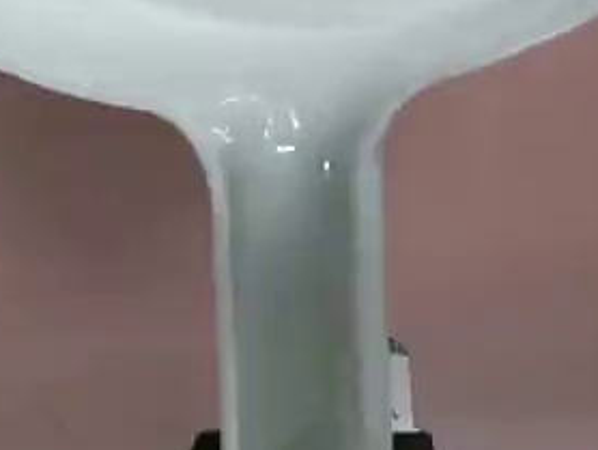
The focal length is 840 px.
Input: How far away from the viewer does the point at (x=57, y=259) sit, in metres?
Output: Its depth is about 0.438 m.
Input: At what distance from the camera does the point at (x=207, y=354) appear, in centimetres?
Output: Roughly 46.2 cm from the viewpoint.
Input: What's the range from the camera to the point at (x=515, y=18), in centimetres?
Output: Close to 15.3 cm.
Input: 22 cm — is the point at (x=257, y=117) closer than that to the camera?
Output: yes
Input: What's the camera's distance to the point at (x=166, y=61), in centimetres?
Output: I'd say 16.8 cm.
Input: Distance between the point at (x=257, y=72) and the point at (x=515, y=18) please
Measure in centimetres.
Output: Somewhere around 5.0 cm.
